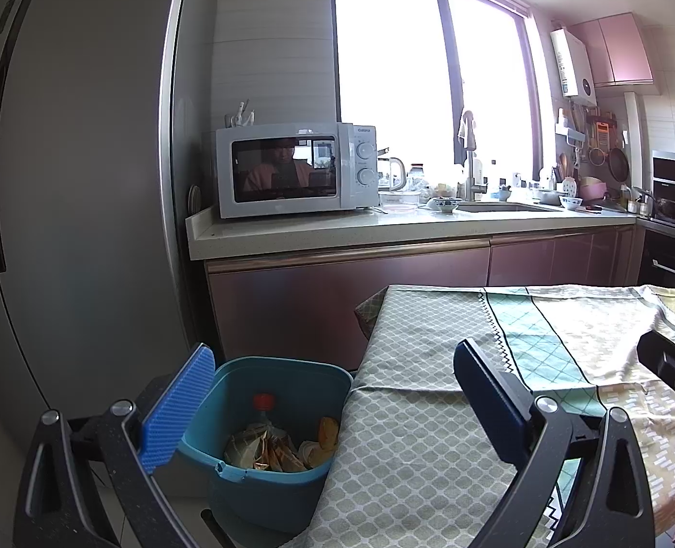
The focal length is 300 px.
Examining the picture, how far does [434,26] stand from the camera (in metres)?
1.150

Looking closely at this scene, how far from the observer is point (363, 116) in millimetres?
1242

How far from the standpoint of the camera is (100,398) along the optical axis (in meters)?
0.495

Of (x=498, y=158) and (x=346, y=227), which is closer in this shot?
(x=346, y=227)

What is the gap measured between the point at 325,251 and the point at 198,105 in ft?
1.995

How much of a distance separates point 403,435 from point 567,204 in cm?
142.3

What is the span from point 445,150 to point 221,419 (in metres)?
1.503

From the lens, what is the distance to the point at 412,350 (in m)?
0.329

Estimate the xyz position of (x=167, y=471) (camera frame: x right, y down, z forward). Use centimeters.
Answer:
(-47.5, 56.8, 60.2)

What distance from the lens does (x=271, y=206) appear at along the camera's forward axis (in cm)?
77.3

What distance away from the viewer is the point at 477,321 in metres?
0.380

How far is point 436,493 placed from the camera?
0.153 metres

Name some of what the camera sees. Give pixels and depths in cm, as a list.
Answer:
- blue bin [277, 436]: 37.7 cm
- red cap [264, 404]: 39.6 cm
- cloth-covered table [427, 455]: 18.7 cm

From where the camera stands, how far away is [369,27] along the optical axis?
1.097m

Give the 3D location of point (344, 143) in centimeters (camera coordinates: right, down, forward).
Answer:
(1.8, -35.0, 74.8)

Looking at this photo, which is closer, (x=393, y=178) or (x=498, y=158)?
(x=393, y=178)

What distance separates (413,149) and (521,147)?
865 millimetres

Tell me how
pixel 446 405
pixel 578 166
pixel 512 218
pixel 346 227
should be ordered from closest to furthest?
pixel 446 405
pixel 346 227
pixel 512 218
pixel 578 166
